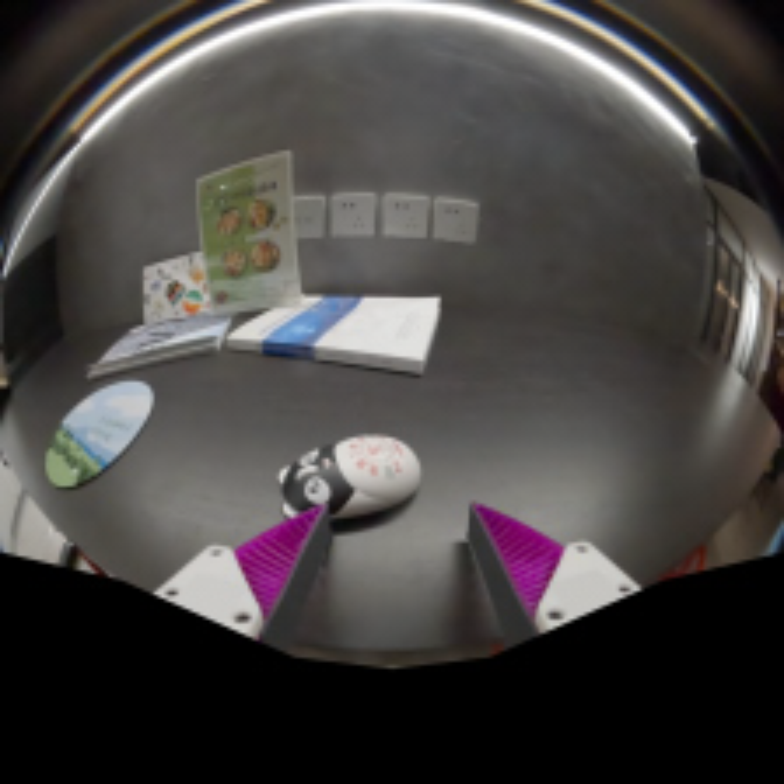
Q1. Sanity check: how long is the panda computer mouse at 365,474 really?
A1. close to 3.5 inches

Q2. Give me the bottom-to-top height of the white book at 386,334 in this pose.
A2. Its top is 1.4 inches up.

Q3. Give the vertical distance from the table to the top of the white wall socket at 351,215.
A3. It reaches 9.1 inches.

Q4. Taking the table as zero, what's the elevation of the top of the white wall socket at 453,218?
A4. Its top is 9.0 inches up.

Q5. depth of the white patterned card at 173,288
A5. Roughly 21.3 inches.

